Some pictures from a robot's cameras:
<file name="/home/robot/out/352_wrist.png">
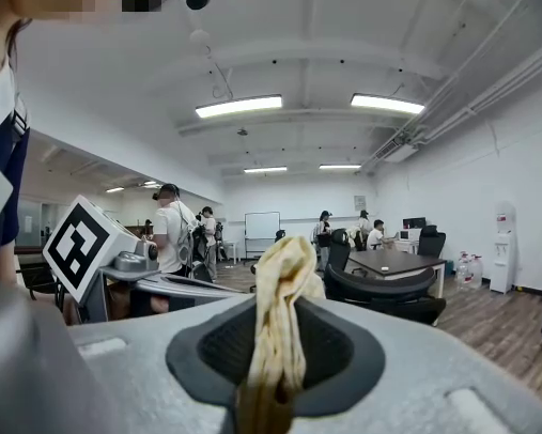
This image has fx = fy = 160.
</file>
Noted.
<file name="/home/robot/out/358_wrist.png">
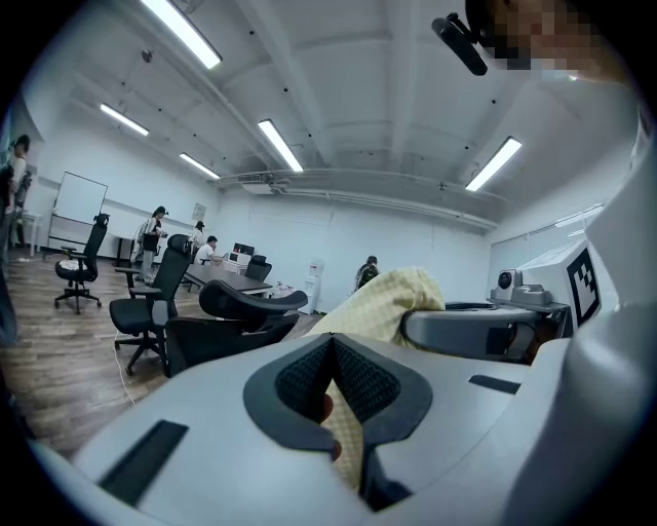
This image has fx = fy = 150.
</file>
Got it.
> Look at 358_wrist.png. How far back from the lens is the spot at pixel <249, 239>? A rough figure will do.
4.6 metres
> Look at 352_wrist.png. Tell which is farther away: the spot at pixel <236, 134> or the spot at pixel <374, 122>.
The spot at pixel <236, 134>
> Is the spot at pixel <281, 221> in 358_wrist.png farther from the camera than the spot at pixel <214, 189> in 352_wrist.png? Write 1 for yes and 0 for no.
0
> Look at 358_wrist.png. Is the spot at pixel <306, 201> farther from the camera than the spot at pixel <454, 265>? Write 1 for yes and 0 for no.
1
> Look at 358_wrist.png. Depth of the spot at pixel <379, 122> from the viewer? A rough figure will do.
2.3 metres
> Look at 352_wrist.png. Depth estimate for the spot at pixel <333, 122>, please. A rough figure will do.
3.3 metres
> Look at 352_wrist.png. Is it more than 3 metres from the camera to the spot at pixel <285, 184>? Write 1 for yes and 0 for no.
1
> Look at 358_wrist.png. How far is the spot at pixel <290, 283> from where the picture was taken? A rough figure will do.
4.1 metres
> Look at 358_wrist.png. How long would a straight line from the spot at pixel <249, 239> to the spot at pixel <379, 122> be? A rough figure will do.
4.6 metres
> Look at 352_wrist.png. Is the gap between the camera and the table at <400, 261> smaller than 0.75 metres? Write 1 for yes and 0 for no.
0
